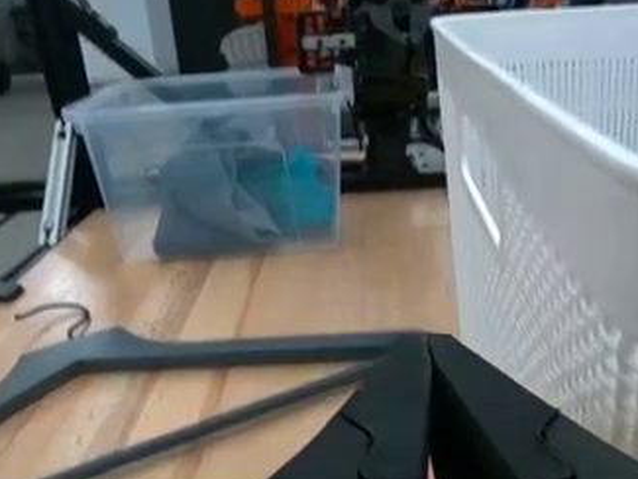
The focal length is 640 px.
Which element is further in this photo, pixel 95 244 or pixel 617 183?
pixel 95 244

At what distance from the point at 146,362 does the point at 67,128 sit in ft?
1.318

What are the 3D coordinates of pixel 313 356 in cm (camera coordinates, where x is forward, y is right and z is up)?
(43.4, -0.3, -8.0)

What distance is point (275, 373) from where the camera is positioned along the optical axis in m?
0.425

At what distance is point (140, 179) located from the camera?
58.2cm

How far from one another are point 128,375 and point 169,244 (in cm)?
19.7

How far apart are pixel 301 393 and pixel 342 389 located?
0.090 ft

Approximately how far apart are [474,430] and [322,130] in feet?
1.643

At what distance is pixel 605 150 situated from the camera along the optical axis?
84mm

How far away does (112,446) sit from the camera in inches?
14.81

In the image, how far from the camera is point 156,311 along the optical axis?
52.6 centimetres

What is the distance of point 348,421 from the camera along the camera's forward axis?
0.235ft

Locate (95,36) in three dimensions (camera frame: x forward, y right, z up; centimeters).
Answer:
(70.9, -24.3, 22.1)

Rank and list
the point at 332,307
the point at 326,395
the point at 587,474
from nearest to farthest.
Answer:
1. the point at 587,474
2. the point at 326,395
3. the point at 332,307

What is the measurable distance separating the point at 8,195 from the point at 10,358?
0.398 meters

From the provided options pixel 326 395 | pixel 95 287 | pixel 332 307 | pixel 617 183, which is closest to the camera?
pixel 617 183

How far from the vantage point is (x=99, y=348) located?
1.499 ft

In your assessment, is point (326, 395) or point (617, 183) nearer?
point (617, 183)

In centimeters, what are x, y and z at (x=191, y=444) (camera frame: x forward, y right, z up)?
(37.1, -7.4, -12.0)

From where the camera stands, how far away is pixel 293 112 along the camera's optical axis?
0.547 meters

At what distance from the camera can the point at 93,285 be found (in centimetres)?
58.6

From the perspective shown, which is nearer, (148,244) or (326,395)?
(326,395)

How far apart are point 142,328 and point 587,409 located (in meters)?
0.437
